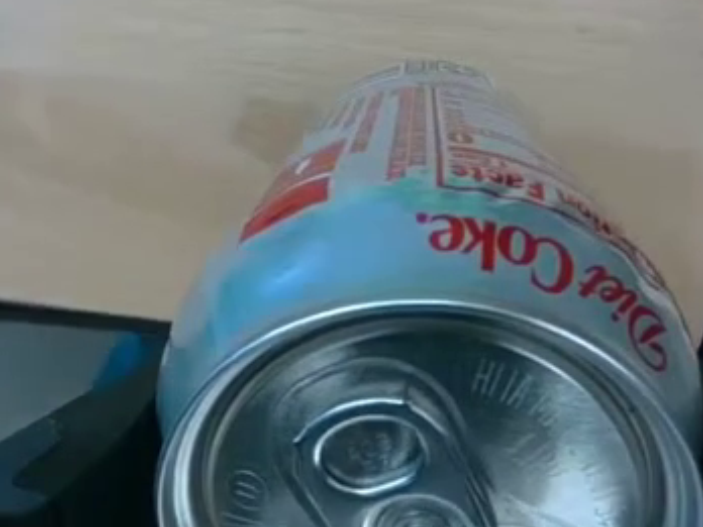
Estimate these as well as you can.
Give me the range from the camera to the point at [340, 81].
17.9 cm.
Who's farther from the camera here, the point at [130, 176] or the Diet Coke can near [431, 443]?
The point at [130, 176].
Which is nearer to the camera, would you say: the point at [346, 81] or the point at [611, 489]?
The point at [611, 489].
If you measured straight from the Diet Coke can near [431, 443] to the point at [340, 81] with a ruler, what would you get?
12.9 cm.
Let me know the depth of the point at [302, 51].
17.6 cm.
What's the depth to the point at [340, 437]?
7.0 cm.
How far does the point at [340, 404] lie from the point of view of this shot?
6.9 cm.
Based on this photo, what's the distance between the point at [340, 437] and the point at [302, 51]?
13.1 cm.
